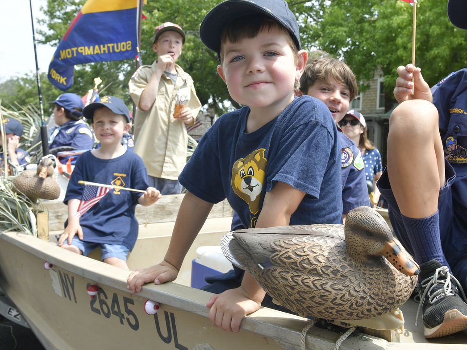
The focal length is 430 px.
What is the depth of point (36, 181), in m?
2.756
